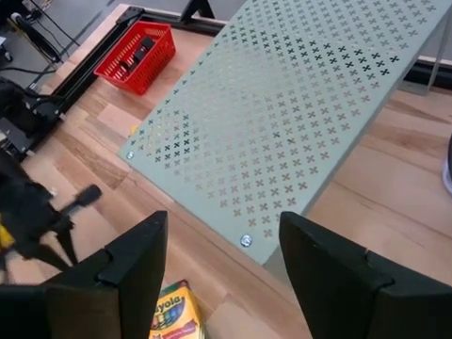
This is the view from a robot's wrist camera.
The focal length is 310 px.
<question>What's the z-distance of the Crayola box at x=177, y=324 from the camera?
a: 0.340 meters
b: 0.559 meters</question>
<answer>a</answer>
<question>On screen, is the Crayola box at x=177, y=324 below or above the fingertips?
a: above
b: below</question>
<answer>b</answer>
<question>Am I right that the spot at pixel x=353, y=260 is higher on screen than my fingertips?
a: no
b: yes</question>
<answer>a</answer>
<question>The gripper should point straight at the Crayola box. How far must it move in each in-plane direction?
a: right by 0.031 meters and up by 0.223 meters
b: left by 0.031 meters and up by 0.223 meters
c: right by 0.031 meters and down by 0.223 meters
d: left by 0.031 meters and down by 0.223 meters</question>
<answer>d</answer>
